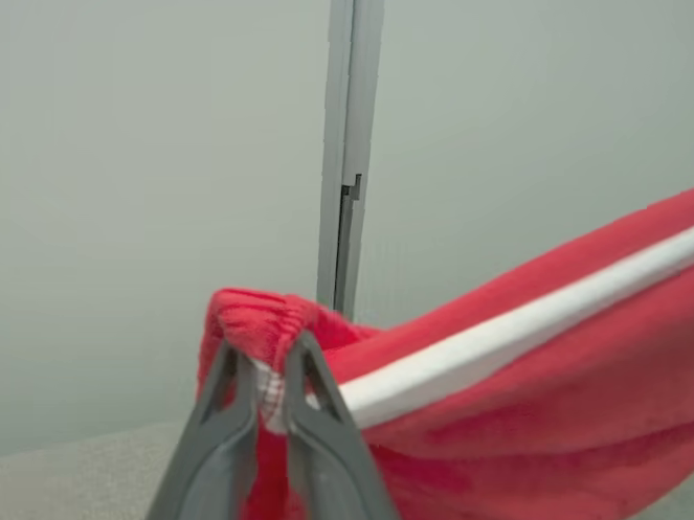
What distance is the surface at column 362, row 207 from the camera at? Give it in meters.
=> 0.721 meters
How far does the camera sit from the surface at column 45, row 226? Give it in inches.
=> 20.8 inches
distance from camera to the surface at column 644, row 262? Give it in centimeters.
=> 15.4 centimeters
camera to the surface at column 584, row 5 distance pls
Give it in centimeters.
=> 75.7 centimeters
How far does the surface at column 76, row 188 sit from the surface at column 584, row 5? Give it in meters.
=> 0.701 meters
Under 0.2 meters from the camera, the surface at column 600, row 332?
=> yes
